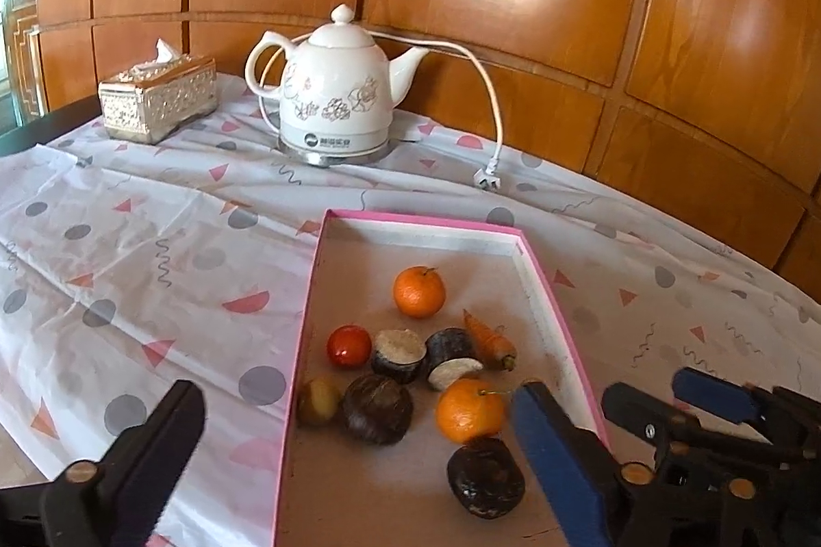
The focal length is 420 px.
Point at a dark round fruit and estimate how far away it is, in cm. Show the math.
Location: (375, 407)
Opposite edges: (341, 400), (411, 420)
Size in pixels = sqrt((411 - 341)^2 + (420 - 400)^2) = 73 px
True size: about 4.2 cm
Depth = focal length * true size / size in pixels = 420 * 4.2 / 73 = 24.2 cm
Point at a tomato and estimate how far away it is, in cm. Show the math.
Location: (348, 346)
Opposite edges: (326, 346), (372, 346)
Size in pixels = 372 - 326 = 46 px
True size: about 2.9 cm
Depth = focal length * true size / size in pixels = 420 * 2.9 / 46 = 26.5 cm
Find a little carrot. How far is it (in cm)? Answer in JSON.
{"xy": [487, 343], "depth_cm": 28.1}
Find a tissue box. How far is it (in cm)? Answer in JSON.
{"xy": [156, 97], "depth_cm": 52.2}
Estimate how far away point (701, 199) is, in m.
0.46
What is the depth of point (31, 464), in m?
0.21
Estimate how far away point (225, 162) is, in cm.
48.8
